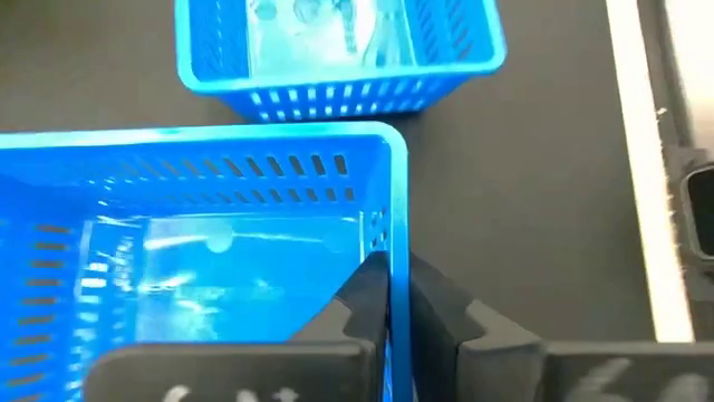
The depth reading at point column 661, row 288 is 178 millimetres.
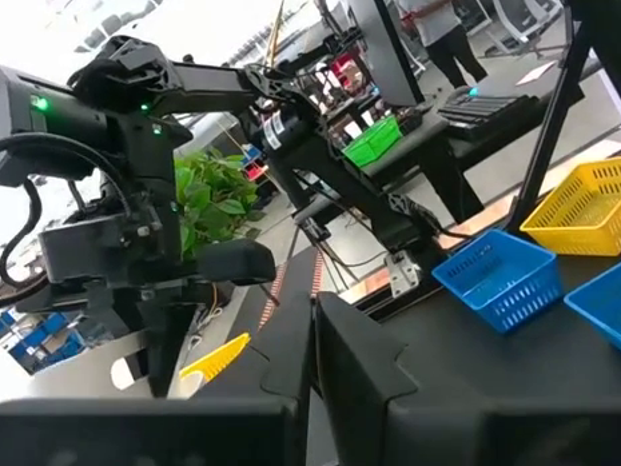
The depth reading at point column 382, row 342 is 76 millimetres.
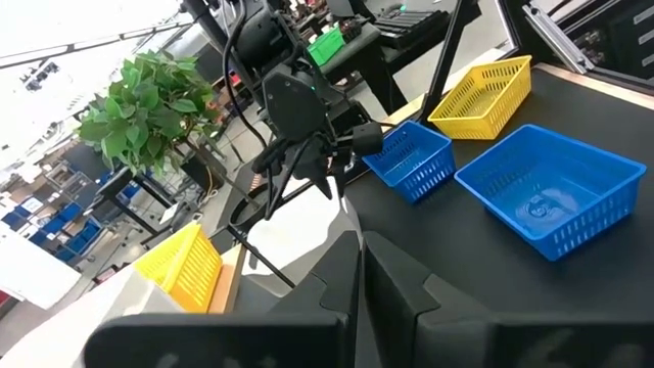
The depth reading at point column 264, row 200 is 649 millimetres.
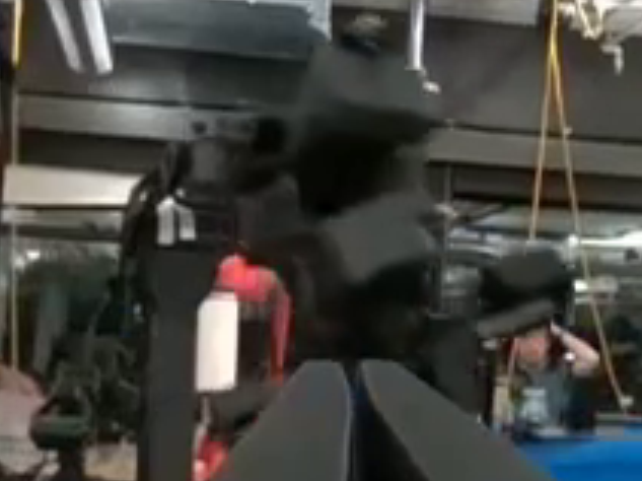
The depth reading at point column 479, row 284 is 479 millimetres.
